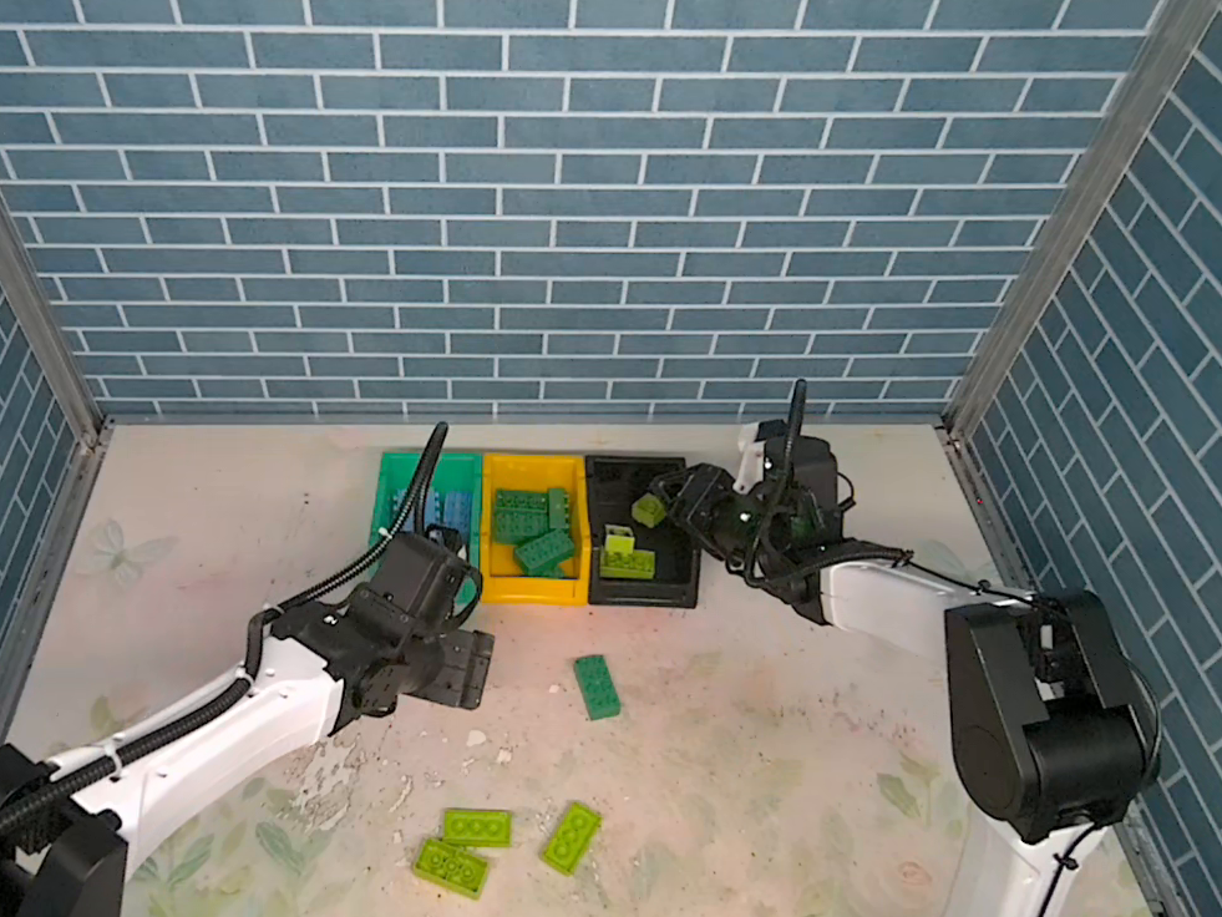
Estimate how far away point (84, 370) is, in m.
1.21
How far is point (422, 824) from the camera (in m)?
0.89
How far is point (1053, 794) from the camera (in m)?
0.52
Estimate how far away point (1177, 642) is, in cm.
88.5
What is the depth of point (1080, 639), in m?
0.55
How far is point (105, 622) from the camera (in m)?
1.05
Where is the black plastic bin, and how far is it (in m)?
(620, 484), 1.156 m
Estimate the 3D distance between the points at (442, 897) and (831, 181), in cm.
84.4
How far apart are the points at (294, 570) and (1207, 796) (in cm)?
94.7
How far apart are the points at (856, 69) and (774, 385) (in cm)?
42.6
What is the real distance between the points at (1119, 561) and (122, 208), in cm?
114.9
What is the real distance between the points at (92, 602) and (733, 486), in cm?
73.0
